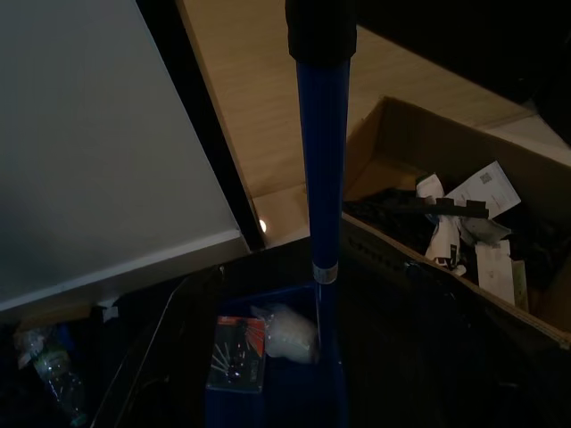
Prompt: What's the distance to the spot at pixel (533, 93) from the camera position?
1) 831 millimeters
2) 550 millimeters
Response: 1

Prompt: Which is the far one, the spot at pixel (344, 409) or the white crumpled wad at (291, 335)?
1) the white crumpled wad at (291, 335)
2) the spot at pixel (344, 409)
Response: 1

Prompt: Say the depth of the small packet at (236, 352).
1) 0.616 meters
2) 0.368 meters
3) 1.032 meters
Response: 1

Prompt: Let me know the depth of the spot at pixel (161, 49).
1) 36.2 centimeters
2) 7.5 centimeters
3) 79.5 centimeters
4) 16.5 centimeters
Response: 1

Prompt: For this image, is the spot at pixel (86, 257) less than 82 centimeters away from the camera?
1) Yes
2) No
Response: 1

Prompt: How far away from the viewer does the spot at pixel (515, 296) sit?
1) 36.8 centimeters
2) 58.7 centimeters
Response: 2

